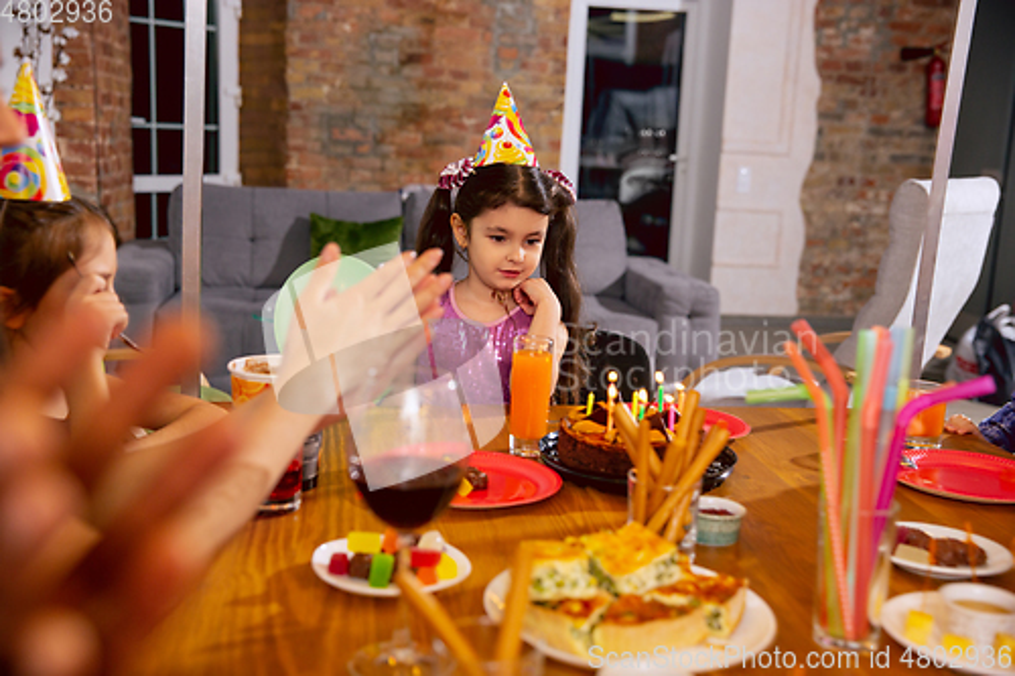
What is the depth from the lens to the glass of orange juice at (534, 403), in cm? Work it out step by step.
Edges: (533, 335), (528, 457)
True size parallel to the image plane ≈ 17.6 cm
Size in the image = √((533 - 528)² + (457 - 335)²) = 122 px
Focal length ≈ 850 px
Depth = focal length · true size / size in the image = 850 · 17.6 / 122 = 122.6 cm
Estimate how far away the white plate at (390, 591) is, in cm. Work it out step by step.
Edges: (311, 564), (471, 571)
True size parallel to the image plane ≈ 14.6 cm
Size in the image = √((471 - 311)² + (571 - 564)²) = 160 px
Depth = focal length · true size / size in the image = 850 · 14.6 / 160 = 77.6 cm
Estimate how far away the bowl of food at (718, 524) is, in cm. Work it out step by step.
Edges: (721, 497), (721, 546)
True size parallel to the image plane ≈ 5.3 cm
Size in the image = 546 - 497 = 49 px
Depth = focal length · true size / size in the image = 850 · 5.3 / 49 = 91.9 cm
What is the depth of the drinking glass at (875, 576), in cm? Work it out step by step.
Edges: (855, 511), (848, 649)
True size parallel to the image plane ≈ 11.1 cm
Size in the image = √((855 - 848)² + (649 - 511)²) = 138 px
Depth = focal length · true size / size in the image = 850 · 11.1 / 138 = 68.4 cm
